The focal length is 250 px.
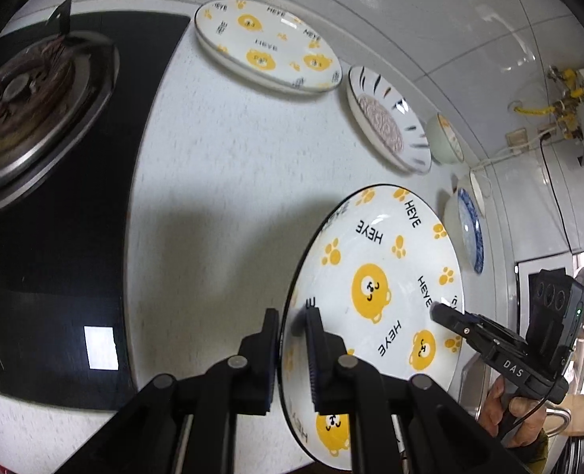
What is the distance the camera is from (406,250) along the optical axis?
0.174 metres

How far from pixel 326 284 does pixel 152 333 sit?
115 millimetres

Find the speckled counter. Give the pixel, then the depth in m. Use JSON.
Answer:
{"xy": [225, 174], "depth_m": 0.183}

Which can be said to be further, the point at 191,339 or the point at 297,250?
the point at 297,250

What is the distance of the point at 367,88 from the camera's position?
1.102ft

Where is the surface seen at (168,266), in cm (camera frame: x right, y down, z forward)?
(-8.2, 1.8, 14.7)

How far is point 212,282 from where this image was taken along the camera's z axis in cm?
16.1

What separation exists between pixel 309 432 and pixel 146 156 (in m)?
0.203

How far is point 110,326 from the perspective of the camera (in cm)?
11.3

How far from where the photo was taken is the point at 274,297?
0.601 ft

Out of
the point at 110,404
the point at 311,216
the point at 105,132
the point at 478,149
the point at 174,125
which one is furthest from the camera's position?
the point at 478,149

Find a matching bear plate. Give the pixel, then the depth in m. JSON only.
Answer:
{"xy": [264, 46], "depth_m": 0.238}

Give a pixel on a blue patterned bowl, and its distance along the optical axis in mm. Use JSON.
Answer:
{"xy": [470, 229], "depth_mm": 422}

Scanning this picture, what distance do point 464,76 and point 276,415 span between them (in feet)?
2.086

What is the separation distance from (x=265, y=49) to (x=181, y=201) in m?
0.227

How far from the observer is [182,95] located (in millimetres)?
174

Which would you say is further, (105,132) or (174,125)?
(174,125)

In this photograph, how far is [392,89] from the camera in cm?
34.8

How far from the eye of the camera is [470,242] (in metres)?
0.418

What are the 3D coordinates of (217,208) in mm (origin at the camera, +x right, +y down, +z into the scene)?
(-55, -21, 174)

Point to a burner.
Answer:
(22, 89)
